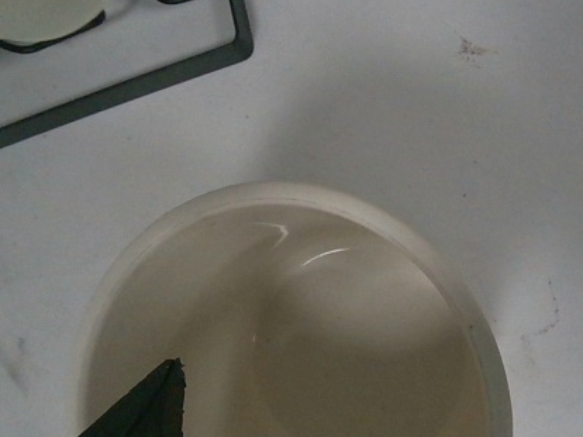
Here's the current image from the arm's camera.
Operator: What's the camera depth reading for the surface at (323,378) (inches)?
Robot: Approximately 7.7 inches.
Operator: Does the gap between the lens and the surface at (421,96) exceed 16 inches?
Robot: No.
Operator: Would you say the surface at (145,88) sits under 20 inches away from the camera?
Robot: Yes.
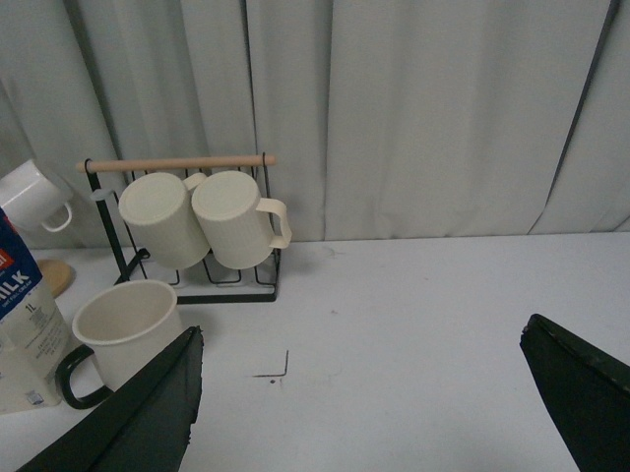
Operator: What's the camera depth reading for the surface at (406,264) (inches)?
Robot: Approximately 23.2 inches.
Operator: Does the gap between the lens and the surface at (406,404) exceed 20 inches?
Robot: No.
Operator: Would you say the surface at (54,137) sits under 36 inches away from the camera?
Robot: Yes.
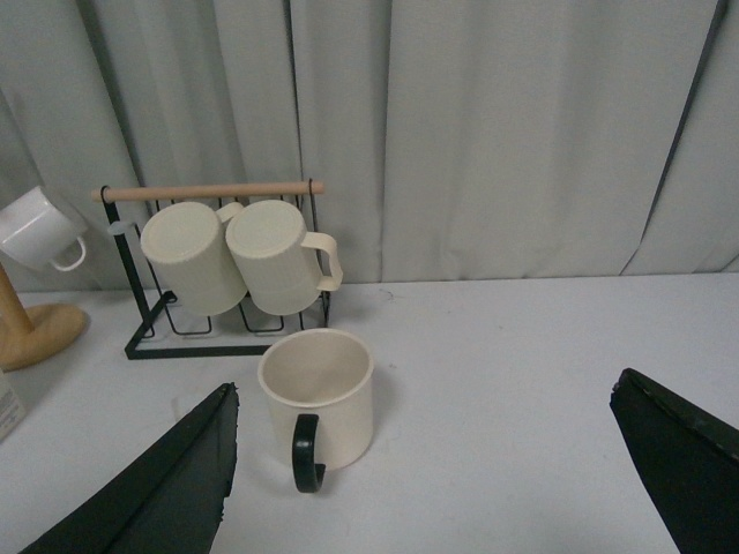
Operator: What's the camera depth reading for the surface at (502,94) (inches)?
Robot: Approximately 19.4 inches.
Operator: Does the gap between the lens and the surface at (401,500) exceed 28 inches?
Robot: No.
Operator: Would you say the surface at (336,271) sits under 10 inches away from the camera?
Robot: No.
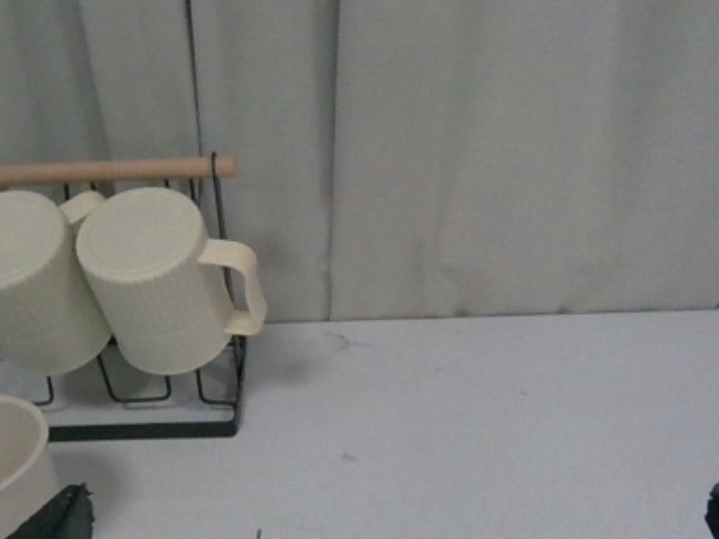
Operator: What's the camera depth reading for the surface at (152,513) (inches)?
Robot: Approximately 17.4 inches.
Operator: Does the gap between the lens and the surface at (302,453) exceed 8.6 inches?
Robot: Yes.
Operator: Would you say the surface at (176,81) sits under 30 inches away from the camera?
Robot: Yes.
